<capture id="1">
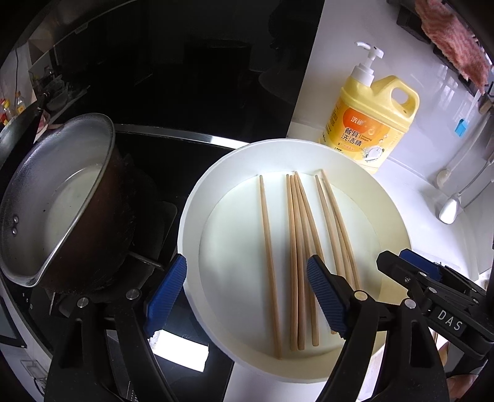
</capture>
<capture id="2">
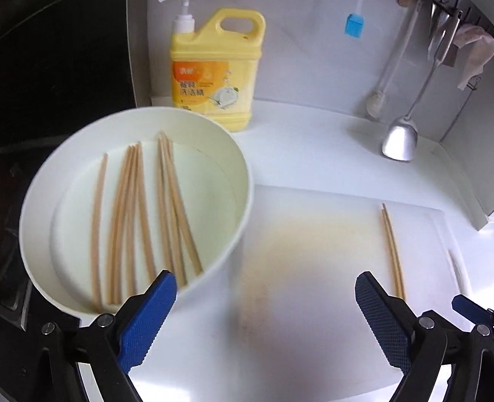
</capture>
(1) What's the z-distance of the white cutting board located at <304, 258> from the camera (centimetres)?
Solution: 25.9
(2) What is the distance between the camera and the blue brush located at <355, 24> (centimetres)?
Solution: 24.9
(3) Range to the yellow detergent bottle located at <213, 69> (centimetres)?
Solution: 30.0
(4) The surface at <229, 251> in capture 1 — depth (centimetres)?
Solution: 21.4
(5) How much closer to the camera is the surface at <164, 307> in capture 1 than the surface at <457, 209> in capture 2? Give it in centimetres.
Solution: 29.6
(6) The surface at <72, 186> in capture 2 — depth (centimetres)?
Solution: 27.3
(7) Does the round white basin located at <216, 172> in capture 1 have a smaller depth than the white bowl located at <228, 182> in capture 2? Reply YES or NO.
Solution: YES
